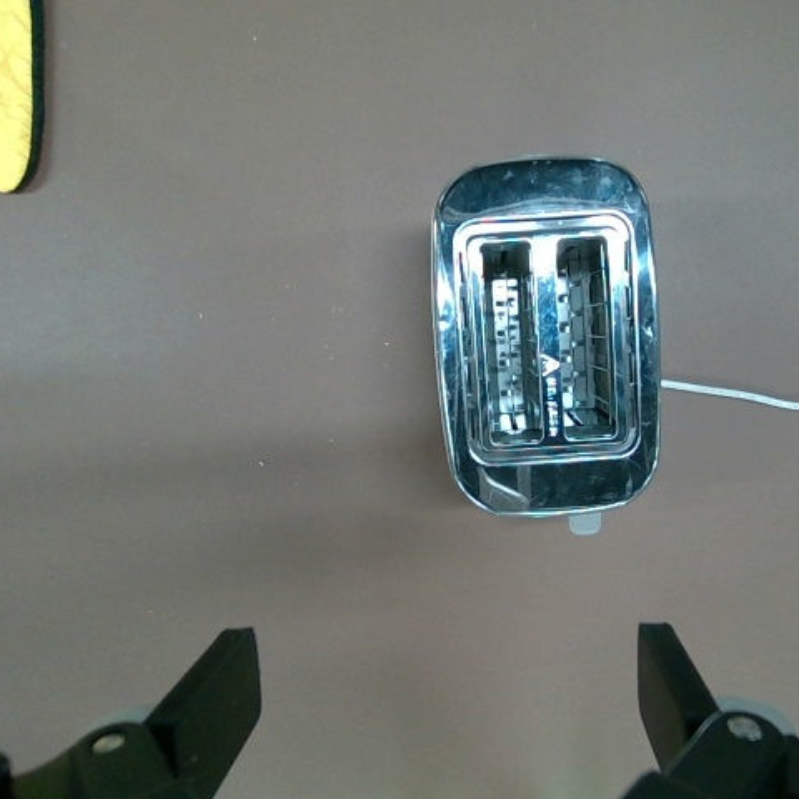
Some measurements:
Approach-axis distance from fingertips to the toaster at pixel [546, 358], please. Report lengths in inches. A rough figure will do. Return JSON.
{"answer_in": 11}
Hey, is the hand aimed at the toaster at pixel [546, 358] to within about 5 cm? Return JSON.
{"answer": false}
